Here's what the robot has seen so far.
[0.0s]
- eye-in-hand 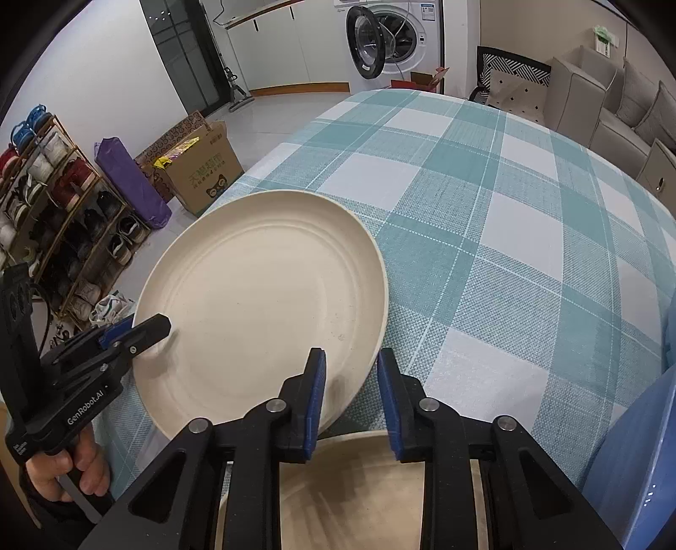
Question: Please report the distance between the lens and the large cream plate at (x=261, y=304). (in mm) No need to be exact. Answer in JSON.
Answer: {"result_mm": 175}

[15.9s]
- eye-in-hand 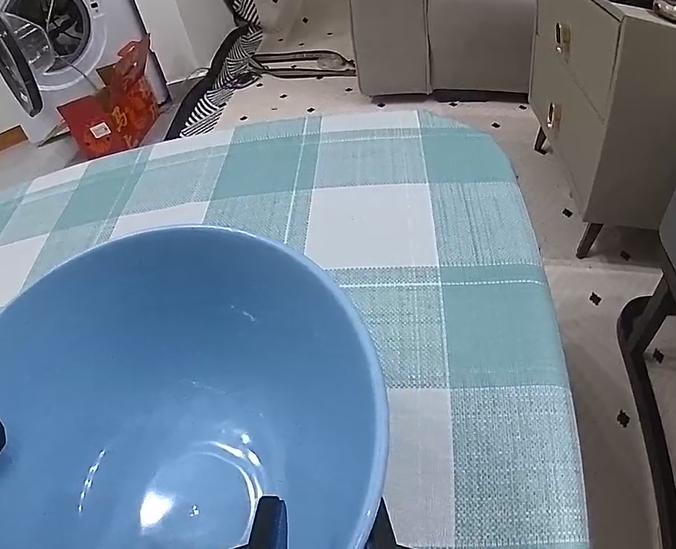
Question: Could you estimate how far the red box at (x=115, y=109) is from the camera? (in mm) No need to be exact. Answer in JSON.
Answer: {"result_mm": 1264}

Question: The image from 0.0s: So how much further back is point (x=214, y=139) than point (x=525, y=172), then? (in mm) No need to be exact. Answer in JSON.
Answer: {"result_mm": 604}

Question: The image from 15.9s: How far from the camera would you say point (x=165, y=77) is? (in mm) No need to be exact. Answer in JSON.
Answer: {"result_mm": 1484}

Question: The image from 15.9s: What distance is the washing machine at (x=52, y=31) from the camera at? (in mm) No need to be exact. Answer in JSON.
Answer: {"result_mm": 1250}

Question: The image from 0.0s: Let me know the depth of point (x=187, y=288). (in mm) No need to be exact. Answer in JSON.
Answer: {"result_mm": 188}

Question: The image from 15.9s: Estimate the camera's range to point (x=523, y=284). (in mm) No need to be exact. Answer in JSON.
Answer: {"result_mm": 247}

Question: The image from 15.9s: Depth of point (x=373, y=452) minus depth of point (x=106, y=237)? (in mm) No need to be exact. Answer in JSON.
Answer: {"result_mm": -225}

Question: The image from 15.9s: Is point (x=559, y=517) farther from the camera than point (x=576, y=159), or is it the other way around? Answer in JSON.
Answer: {"result": "point (x=576, y=159)"}

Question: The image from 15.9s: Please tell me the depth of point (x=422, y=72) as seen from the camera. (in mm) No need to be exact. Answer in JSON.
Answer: {"result_mm": 1205}

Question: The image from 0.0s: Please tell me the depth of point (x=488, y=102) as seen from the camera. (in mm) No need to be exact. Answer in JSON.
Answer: {"result_mm": 1212}

